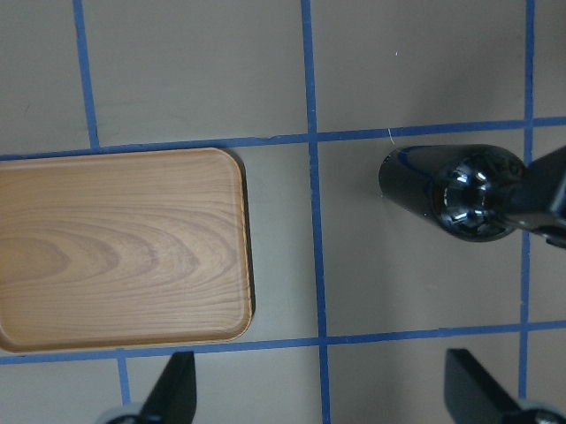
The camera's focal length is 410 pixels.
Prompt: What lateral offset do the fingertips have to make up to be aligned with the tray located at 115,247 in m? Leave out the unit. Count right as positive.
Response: -0.208

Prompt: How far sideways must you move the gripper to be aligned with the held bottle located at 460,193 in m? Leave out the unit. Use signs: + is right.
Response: +0.108

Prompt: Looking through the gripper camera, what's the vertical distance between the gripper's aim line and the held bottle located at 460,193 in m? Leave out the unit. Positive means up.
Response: +0.058

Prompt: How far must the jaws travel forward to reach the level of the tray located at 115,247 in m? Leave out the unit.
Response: 0.309

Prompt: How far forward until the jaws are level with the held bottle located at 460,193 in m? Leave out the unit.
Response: 0.128

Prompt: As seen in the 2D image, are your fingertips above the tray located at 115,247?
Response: no

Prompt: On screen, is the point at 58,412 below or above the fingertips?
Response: below

